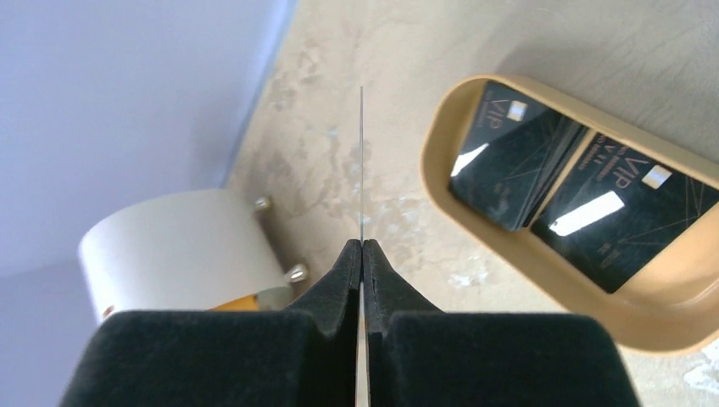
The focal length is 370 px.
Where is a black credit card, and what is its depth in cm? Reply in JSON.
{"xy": [522, 136], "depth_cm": 22.5}
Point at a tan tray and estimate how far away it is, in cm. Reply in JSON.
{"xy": [657, 315], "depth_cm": 21.0}
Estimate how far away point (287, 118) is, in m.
0.482
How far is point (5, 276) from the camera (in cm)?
67.2
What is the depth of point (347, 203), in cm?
42.7
